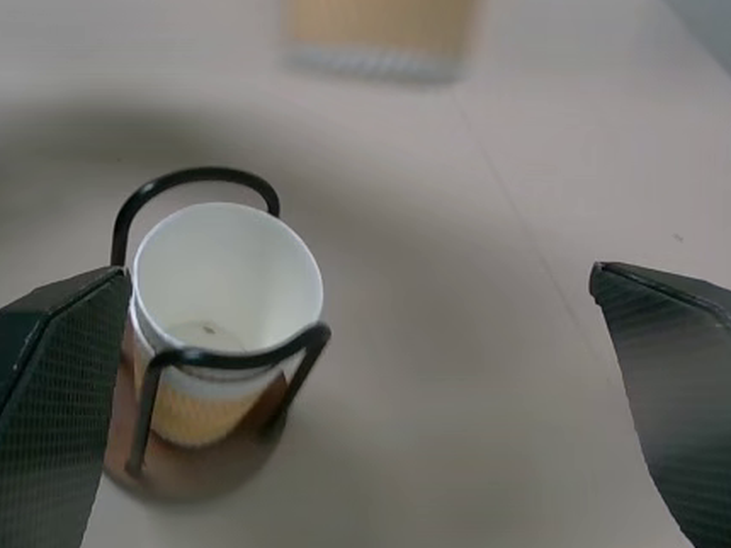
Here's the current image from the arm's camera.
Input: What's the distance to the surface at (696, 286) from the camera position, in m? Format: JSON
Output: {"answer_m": 0.087}
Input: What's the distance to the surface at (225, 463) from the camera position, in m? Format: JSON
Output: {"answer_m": 0.306}
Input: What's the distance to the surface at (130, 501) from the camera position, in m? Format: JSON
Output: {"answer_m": 0.284}
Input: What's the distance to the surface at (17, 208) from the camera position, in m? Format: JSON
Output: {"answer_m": 0.354}
